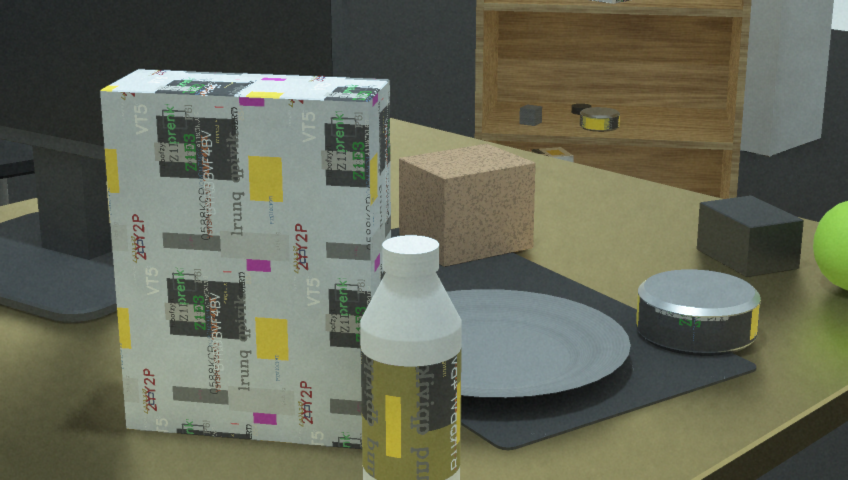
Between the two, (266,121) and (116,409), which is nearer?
(266,121)

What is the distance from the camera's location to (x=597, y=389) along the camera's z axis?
89.8 centimetres

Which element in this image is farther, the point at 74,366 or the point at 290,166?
the point at 74,366

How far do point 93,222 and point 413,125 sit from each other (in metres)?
0.54

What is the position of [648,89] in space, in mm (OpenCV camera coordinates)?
(509, -341, 3131)

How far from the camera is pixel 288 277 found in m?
0.80

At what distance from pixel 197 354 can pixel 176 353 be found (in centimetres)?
1.3

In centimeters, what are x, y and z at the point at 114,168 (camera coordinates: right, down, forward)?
(-17.8, -4.1, 79.3)

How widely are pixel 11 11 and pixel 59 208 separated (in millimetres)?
160

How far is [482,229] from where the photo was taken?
112.6 centimetres

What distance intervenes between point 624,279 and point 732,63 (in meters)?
2.00

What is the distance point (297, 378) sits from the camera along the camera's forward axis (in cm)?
81.5

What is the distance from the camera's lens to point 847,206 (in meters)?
1.05

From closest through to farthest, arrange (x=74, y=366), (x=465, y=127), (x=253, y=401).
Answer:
(x=253, y=401)
(x=74, y=366)
(x=465, y=127)

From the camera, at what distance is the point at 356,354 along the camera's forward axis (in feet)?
2.63

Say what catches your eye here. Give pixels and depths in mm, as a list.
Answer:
- plate [533,343]: 959 mm

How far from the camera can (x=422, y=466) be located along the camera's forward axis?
29.42 inches

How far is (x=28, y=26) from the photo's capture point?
105.9 cm
